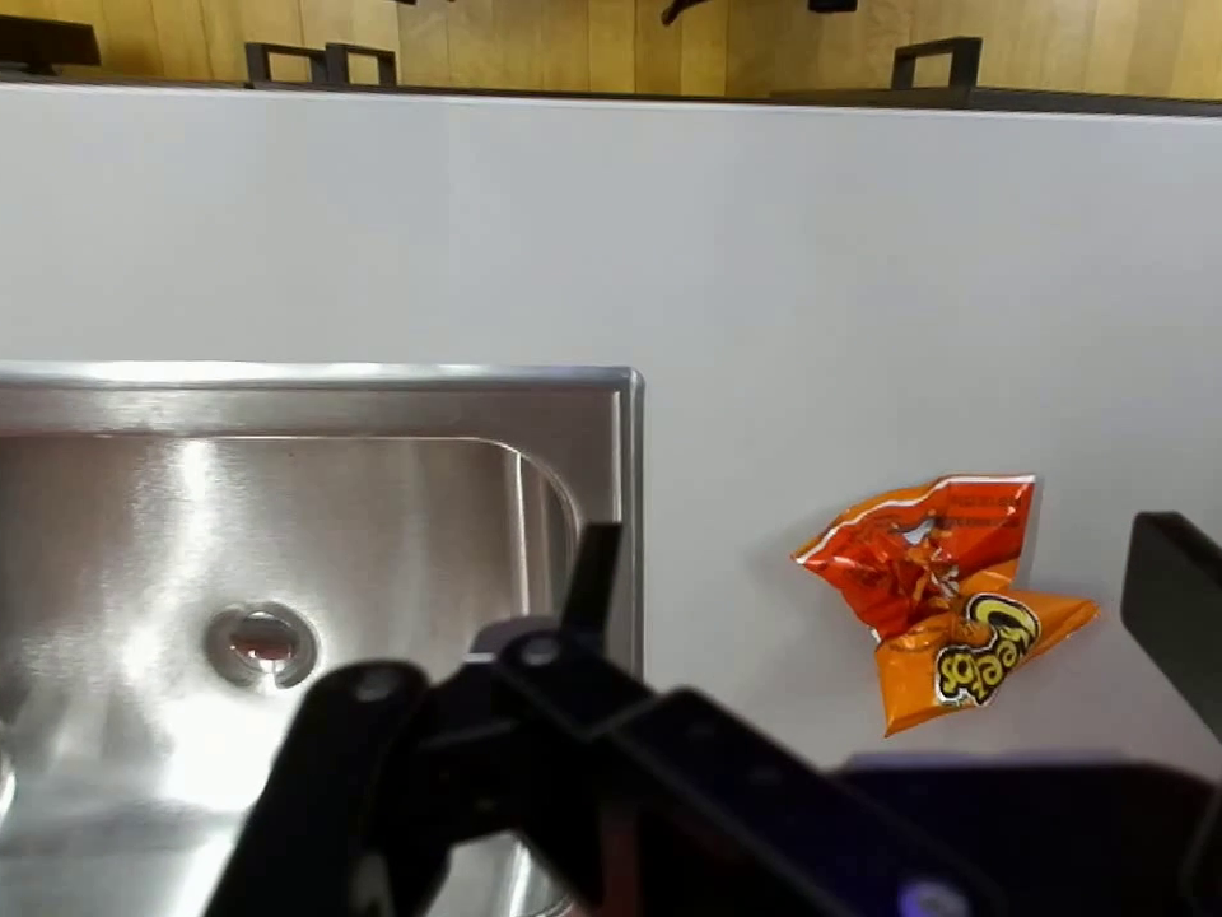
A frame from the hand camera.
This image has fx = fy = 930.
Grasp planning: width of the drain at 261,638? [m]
0.068 meters
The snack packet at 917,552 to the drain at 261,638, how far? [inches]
15.9 inches
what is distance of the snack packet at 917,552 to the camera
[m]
0.459 meters
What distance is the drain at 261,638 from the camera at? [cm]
58.1 centimeters
